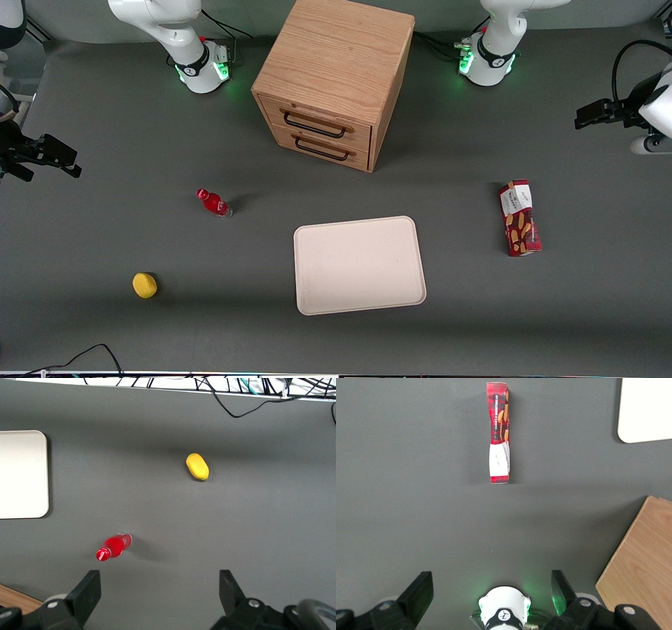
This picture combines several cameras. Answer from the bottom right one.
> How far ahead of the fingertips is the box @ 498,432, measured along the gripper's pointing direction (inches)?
12.5 in
